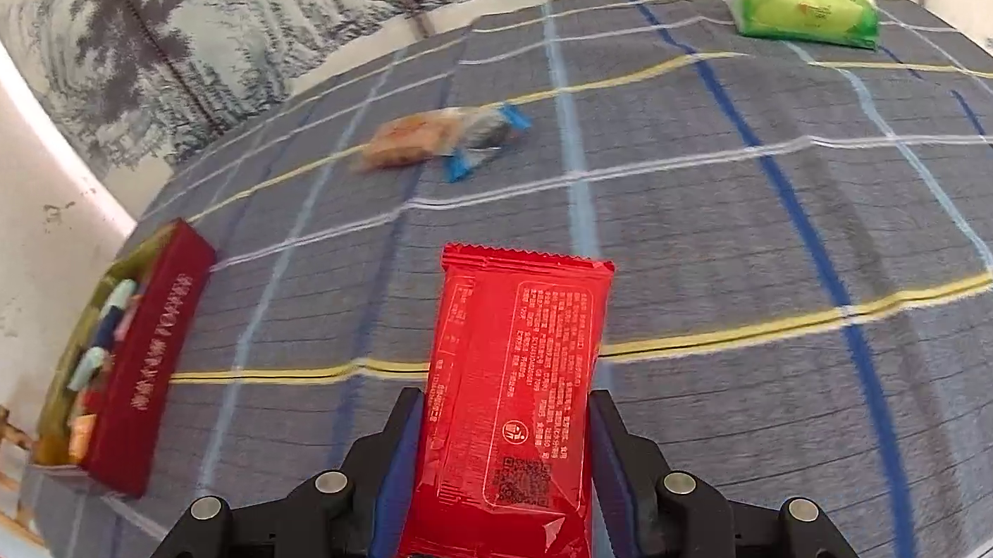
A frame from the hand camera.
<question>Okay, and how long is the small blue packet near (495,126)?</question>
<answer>5.9 cm</answer>
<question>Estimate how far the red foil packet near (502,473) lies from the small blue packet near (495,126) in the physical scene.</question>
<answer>21.3 cm</answer>
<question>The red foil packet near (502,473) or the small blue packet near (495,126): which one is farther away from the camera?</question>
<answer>The small blue packet</answer>
